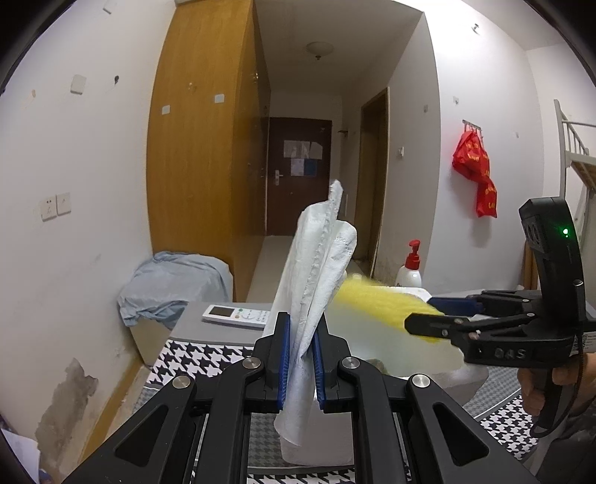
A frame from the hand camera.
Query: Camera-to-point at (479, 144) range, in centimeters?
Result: 102 cm
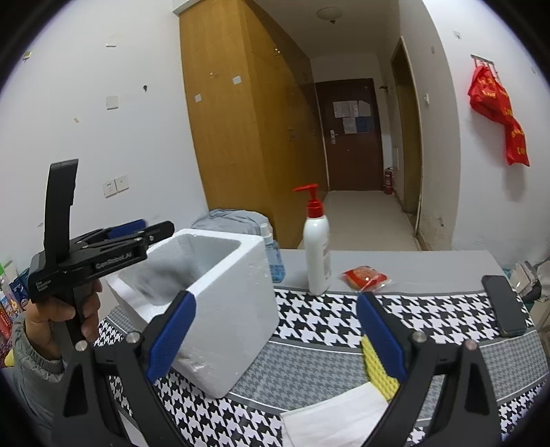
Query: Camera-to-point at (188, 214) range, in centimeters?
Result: 152 cm
